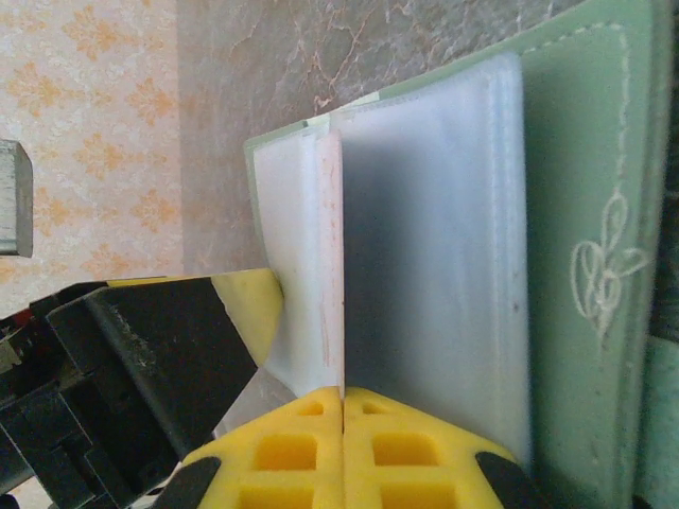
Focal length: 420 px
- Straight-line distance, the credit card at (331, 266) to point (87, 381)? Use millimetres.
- 86 mm
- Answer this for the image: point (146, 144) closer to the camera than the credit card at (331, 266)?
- no
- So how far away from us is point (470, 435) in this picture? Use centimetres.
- 6.9 cm
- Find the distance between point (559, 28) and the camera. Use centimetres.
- 6.1 cm
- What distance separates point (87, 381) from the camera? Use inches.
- 4.8 in
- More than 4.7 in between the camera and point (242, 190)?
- yes
